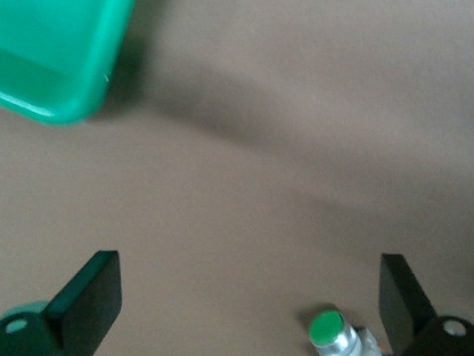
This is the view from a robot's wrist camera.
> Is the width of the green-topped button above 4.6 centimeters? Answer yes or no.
no
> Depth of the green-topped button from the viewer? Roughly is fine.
28 centimeters
